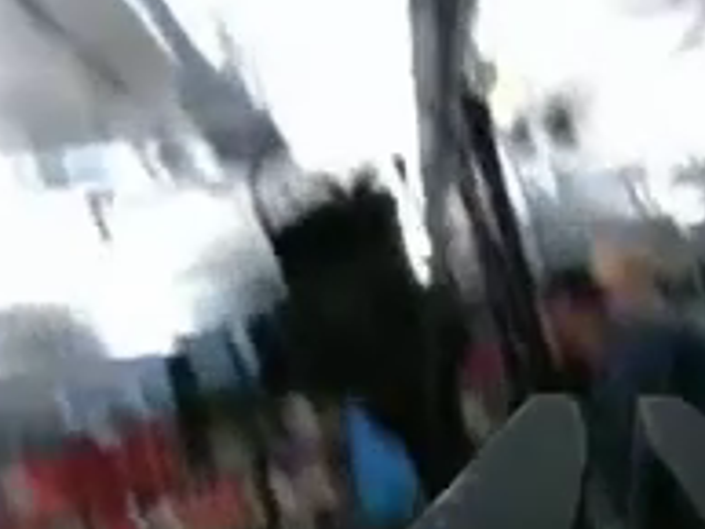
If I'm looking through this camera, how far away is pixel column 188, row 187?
about 4791 millimeters
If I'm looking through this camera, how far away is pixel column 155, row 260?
about 4760 millimeters
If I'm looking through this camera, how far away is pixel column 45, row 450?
about 4704 millimeters
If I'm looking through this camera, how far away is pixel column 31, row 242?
about 4734 millimeters
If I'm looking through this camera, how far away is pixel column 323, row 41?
about 3958 millimeters
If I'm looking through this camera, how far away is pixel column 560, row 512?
about 79 millimeters
